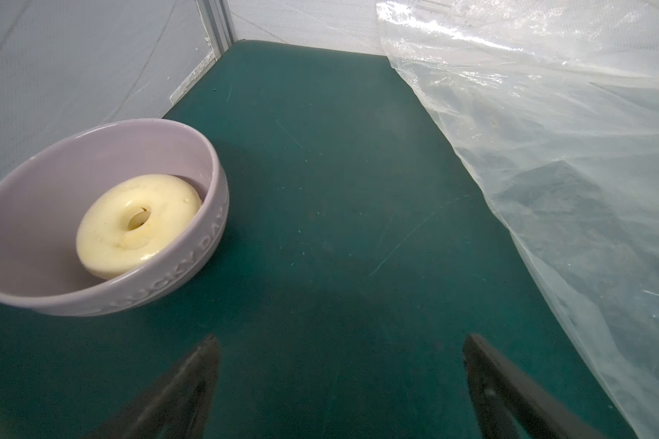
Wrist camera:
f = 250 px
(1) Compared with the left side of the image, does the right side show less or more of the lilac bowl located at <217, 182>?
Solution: less
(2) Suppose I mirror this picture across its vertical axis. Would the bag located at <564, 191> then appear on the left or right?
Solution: left
